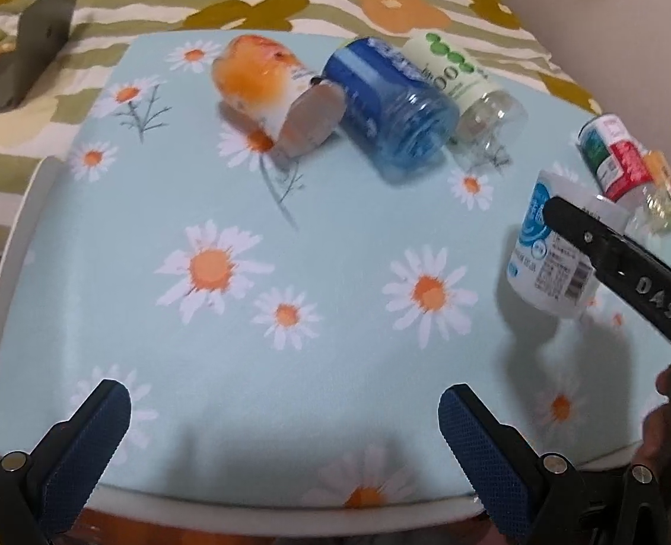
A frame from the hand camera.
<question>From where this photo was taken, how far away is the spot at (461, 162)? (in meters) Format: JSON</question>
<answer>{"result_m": 0.276}</answer>
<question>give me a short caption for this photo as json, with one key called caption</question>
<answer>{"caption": "bottles and containers on a daisy-print surface with robot grippers reaching in"}</answer>
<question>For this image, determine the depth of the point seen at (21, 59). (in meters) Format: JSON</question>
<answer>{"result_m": 0.377}</answer>
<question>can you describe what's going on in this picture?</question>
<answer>a pale blue surface with a daisy print has several bottles and other containers lying along its far side and right edge. two dark gripper fingers poke in at the bottom, and another black gripper arm reaches in from the right by a white container. behind it all is a striped, flowery fabric and a plain wall.</answer>
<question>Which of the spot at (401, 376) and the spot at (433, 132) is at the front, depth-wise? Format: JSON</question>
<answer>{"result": "spot at (401, 376)"}</answer>
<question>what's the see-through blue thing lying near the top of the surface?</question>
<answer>it's a blue plastic bottle lying on its side.</answer>
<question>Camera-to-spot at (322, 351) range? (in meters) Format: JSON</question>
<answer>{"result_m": 0.198}</answer>
